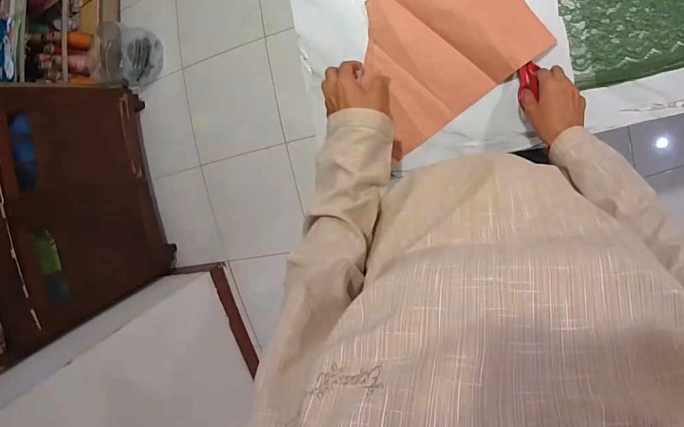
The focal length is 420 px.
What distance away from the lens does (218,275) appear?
5.441ft

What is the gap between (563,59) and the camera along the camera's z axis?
1.664 feet

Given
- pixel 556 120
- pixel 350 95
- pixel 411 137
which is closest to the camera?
pixel 556 120

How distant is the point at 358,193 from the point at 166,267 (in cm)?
148.9

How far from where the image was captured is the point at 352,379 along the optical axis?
0.22m

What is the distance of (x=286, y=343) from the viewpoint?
1.005 ft

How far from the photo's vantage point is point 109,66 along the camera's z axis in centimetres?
142.1

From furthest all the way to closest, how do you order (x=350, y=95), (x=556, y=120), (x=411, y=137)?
(x=411, y=137) > (x=350, y=95) > (x=556, y=120)

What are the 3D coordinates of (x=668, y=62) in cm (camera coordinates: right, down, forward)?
(49.8, -22.6, 46.2)

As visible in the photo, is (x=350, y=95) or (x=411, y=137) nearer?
(x=350, y=95)

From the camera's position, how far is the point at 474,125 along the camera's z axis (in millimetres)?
563

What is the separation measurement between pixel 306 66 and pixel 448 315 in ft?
1.61

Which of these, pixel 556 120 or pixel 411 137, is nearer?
pixel 556 120

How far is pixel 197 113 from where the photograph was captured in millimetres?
1552

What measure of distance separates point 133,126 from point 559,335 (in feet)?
5.65

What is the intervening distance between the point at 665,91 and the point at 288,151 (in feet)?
3.98

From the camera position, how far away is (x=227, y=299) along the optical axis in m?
1.67

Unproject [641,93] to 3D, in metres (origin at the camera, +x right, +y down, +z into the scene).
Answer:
(0.447, -0.174, 0.486)

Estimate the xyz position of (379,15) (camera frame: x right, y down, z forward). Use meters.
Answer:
(0.046, -0.291, 0.561)

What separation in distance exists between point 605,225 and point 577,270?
12.0cm

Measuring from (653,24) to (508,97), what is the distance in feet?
0.91

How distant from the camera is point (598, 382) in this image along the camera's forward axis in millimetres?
176
